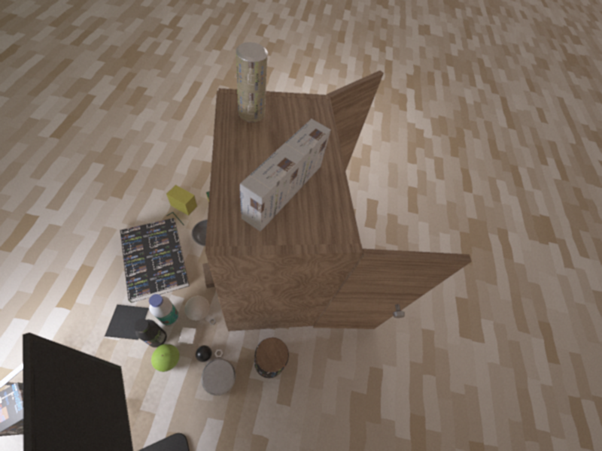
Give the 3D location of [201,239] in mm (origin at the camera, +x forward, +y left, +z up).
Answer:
(1015, 325, -45)

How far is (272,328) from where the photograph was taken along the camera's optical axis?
0.897 m

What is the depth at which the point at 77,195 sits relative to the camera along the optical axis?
3.412 feet

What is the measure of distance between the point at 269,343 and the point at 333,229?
0.392m

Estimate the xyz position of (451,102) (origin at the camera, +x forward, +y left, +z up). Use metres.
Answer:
(1.608, -0.775, 0.635)

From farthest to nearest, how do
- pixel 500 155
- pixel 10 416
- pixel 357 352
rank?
pixel 500 155
pixel 357 352
pixel 10 416

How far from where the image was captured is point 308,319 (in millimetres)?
846

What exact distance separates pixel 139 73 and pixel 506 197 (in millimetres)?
1687

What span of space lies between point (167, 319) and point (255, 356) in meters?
0.259

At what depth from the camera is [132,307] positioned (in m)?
0.879

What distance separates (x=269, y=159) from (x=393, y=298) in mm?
425

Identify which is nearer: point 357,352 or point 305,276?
point 305,276

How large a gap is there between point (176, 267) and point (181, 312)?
132mm

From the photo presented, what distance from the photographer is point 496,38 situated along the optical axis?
6.730 ft

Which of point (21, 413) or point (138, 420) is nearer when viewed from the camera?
point (21, 413)

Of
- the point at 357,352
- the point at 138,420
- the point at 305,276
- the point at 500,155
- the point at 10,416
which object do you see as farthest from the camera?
the point at 500,155

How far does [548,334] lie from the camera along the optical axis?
1.012m

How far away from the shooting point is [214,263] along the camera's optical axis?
1.599 feet

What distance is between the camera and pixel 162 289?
35.16 inches

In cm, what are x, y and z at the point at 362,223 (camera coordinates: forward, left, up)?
(113.8, -22.4, 0.7)

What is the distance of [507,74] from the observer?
1.830 meters

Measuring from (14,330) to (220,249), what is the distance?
2.467 ft

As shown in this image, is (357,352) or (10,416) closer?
(10,416)
